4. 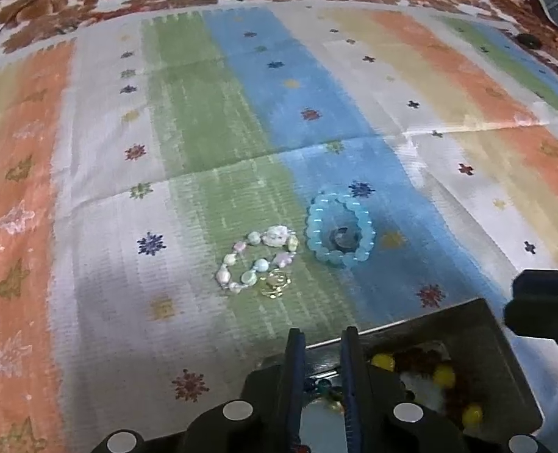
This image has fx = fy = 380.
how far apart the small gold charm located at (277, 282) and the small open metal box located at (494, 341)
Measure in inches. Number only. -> 6
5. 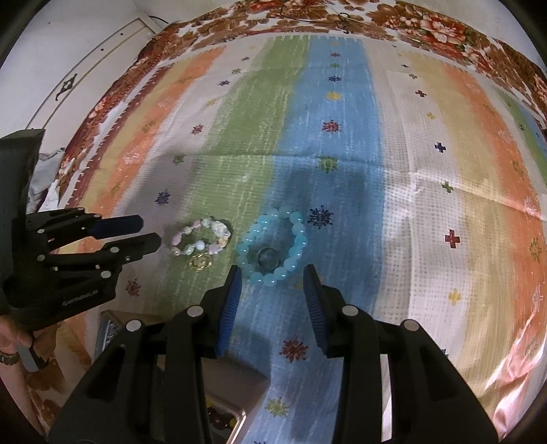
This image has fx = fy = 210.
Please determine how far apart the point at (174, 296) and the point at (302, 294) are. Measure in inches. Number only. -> 5
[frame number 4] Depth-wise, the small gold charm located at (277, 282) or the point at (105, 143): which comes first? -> small gold charm located at (277, 282)
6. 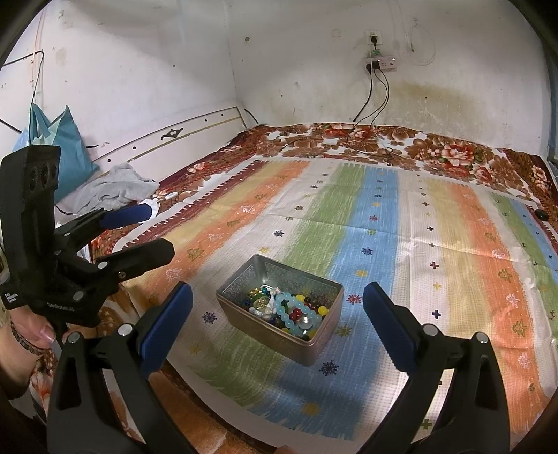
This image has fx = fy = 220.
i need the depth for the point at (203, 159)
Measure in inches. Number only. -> 41
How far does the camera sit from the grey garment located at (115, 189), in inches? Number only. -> 26
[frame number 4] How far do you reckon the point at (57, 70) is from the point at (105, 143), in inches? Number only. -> 9
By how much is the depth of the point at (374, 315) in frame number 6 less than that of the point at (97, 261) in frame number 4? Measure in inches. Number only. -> 7
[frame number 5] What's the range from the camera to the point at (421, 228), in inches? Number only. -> 6
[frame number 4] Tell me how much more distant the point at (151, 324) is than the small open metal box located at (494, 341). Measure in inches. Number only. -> 2
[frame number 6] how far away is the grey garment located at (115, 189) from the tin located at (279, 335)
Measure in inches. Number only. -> 32
